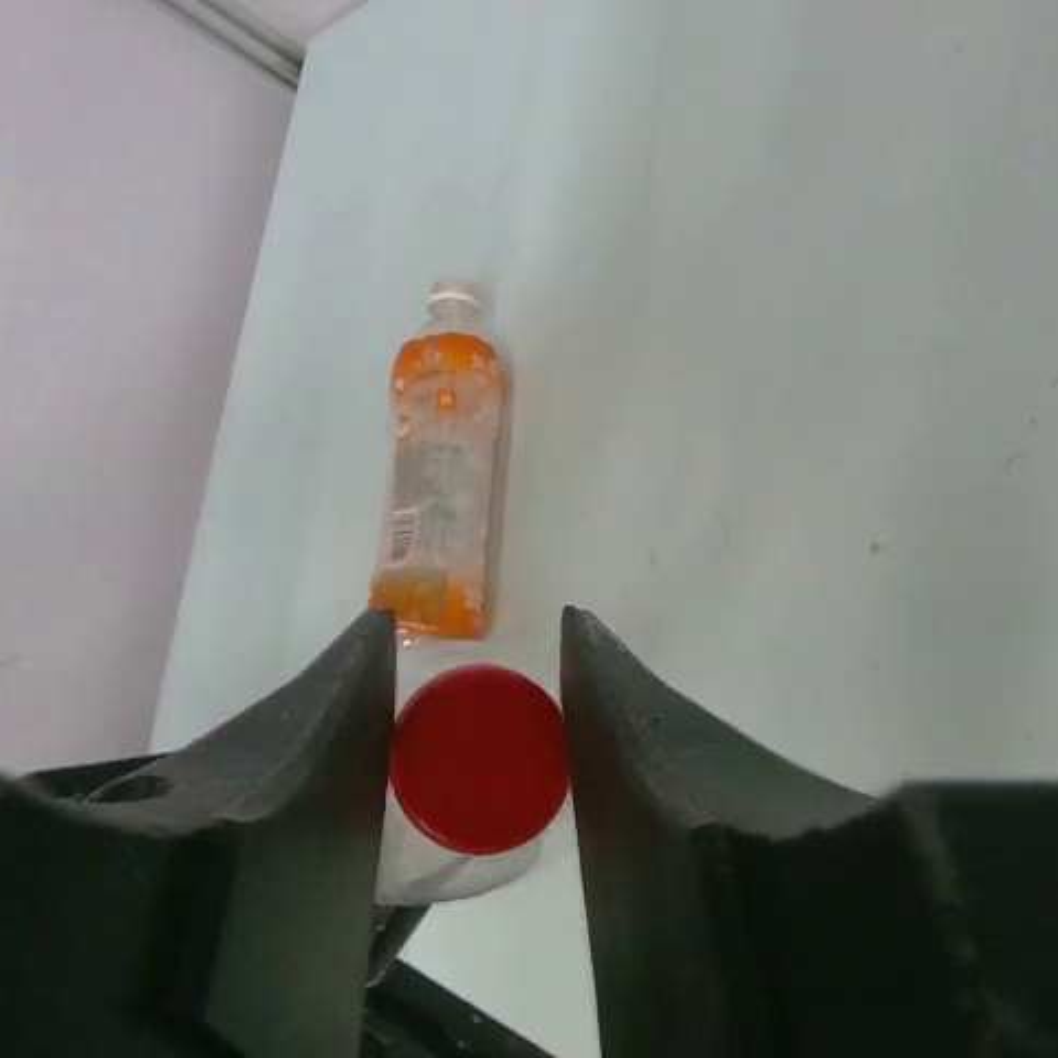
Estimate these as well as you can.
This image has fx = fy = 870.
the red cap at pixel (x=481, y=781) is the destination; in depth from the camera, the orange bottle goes closer
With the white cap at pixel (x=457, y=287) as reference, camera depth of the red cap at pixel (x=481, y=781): closer.
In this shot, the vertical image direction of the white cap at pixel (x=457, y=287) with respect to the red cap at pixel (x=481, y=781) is up.
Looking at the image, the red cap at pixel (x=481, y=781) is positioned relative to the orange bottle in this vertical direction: down.
